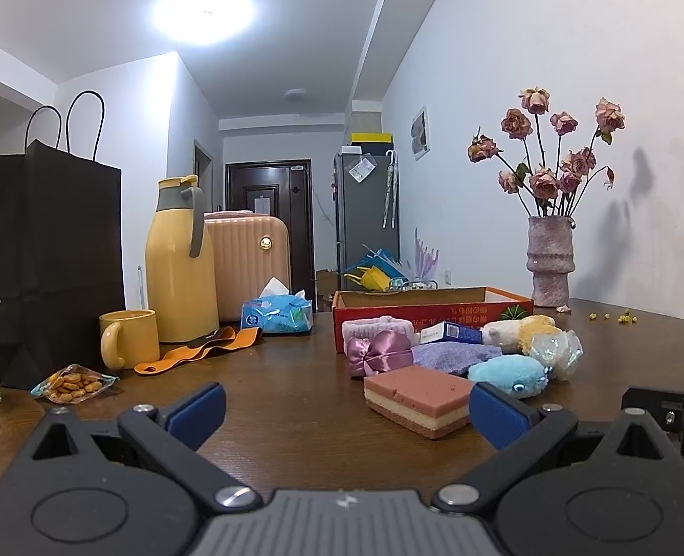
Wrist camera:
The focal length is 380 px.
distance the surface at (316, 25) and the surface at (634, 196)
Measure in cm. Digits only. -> 279.6
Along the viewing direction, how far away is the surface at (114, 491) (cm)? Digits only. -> 5.1
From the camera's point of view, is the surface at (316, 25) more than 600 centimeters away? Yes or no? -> No
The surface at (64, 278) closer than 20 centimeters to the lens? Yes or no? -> No
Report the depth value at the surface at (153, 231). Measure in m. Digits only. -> 0.651
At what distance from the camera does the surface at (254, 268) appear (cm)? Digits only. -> 81.7
